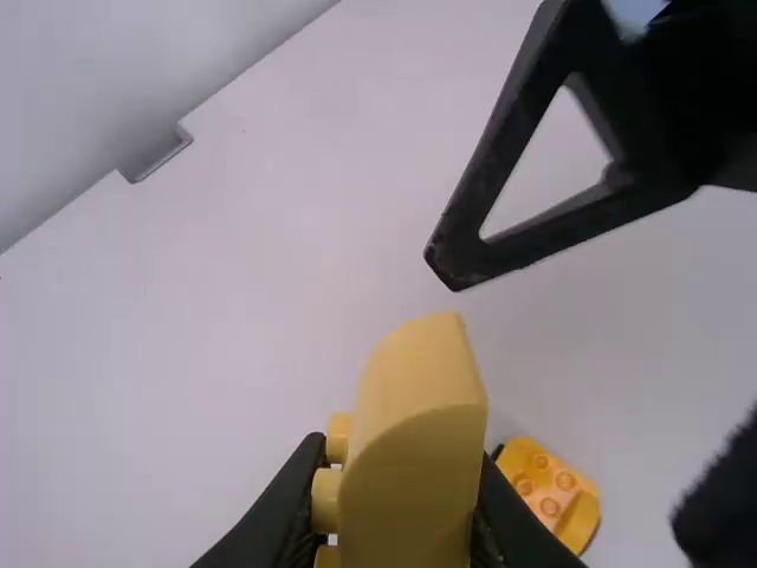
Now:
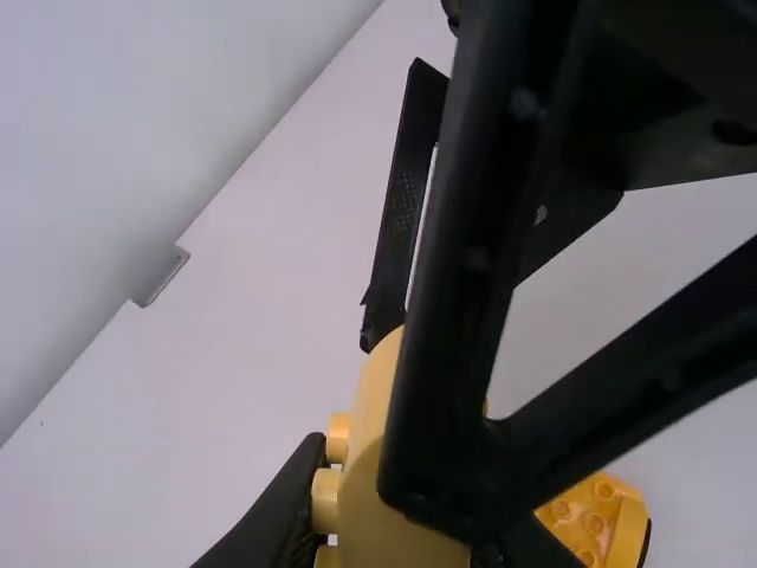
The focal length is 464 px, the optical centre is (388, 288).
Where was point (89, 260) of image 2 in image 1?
[79, 117]
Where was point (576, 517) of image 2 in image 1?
[538, 500]
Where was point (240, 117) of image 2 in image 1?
[277, 1]
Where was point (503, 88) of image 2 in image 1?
moved
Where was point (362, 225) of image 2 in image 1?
[386, 162]
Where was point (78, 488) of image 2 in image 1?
[34, 356]
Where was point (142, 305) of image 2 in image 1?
[130, 180]
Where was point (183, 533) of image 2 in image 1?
[143, 426]
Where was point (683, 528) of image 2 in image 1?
[621, 526]
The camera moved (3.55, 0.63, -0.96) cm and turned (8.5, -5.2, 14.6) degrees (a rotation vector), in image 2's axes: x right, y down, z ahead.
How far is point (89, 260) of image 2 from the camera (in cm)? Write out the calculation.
Same point in image 1: (79, 117)
Lens distortion: small
Corrected for the turn = (79, 117) rotated by (-8.5, 5.2, -14.6) degrees = (123, 268)
Shift in x = 123 - 89 = 34 px
Pixels from centre = 123 - 388 = -265 px
Depth = (focal length * move right - pixels from centre * move ahead) / shift = (464 * 3.55 - (-265) * (-0.96)) / 34 = (1647.2 - 254.4) / 34 = 1392.8 / 34 = 41.0 cm
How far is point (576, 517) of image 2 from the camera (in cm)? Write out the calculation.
Same point in image 1: (538, 500)
Lens distortion: small
Corrected for the turn = (538, 500) rotated by (-8.5, 5.2, -14.6) degrees = (665, 543)
Shift in x = 665 - 576 = 89 px
Pixels from centre = 665 - 388 = 277 px
Depth = (focal length * move right - pixels from centre * move ahead) / shift = (464 * 3.55 - 277 * (-0.96)) / 89 = (1647.2 - (-265.92)) / 89 = 1913.12 / 89 = 21.5 cm
